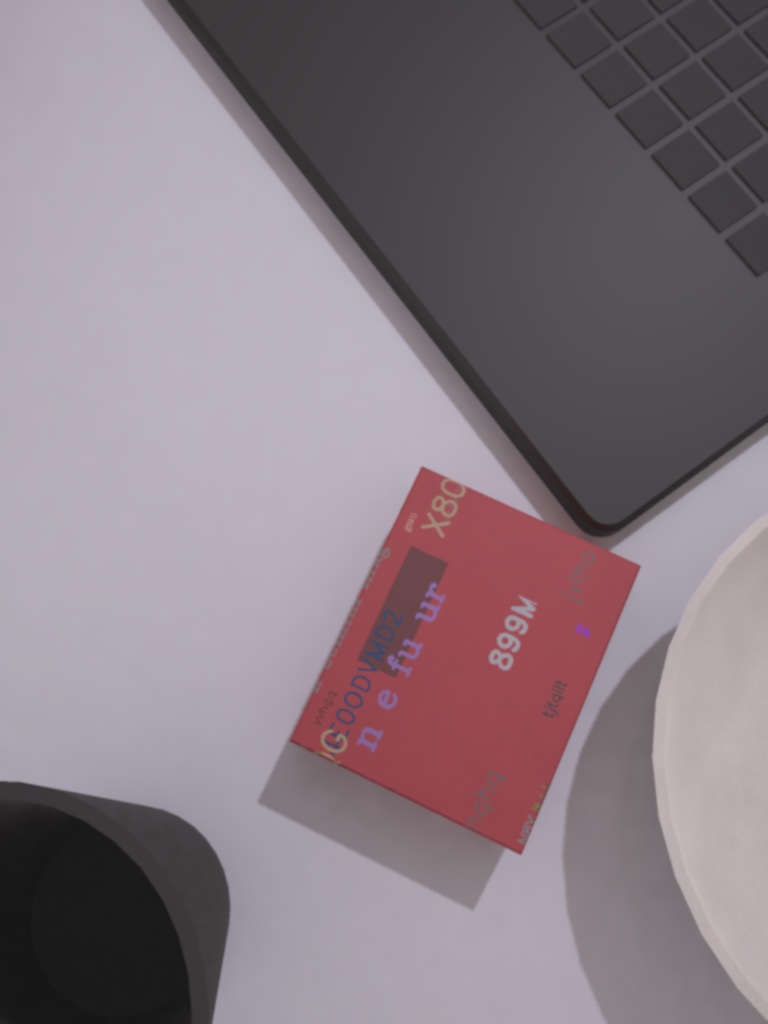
Question: Find the depth of the spot at pixel (425, 280). Roughly is fine. Answer in a sentence.
Answer: The spot at pixel (425, 280) sits about 12 inches away.

Question: I'd like the distance from the camera to the spot at pixel (107, 299). Roughly is fine. Tell me briefly.
Answer: 12 inches, roughly.

Question: Pick the farther one: the spot at pixel (433, 93) or the box at (468, 658). Tell me briefly.
Answer: Looks like the spot at pixel (433, 93).

Question: Need depth of the spot at pixel (493, 738) from the camera. Roughly is fine. Answer in a sentence.
Answer: It's 10 inches away.

Question: Is the spot at pixel (492, 265) less than 23 inches out from the lens? Reply YES or NO.
Answer: YES.

